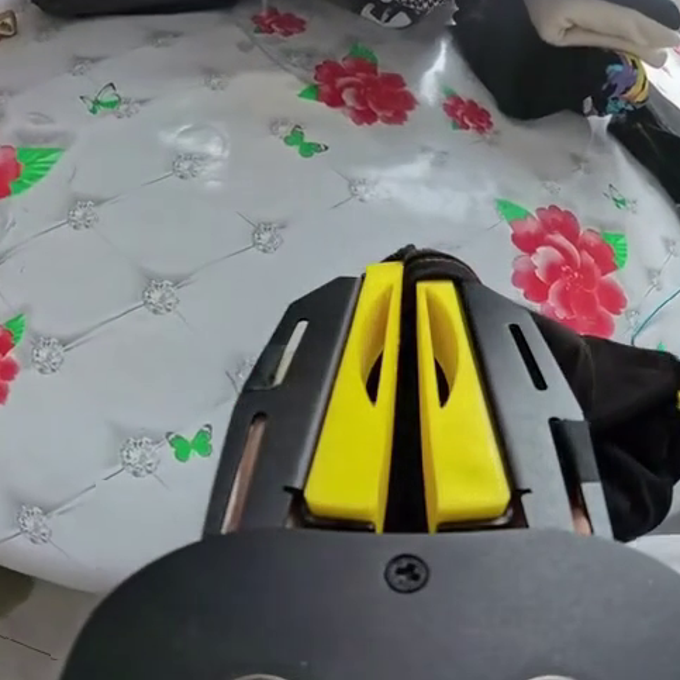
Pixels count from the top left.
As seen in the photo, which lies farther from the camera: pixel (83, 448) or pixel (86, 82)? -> Pixel (86, 82).
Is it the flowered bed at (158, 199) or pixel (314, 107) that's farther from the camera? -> Pixel (314, 107).
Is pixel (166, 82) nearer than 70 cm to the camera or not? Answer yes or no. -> Yes.
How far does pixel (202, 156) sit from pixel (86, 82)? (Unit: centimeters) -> Approximately 20.8 cm.
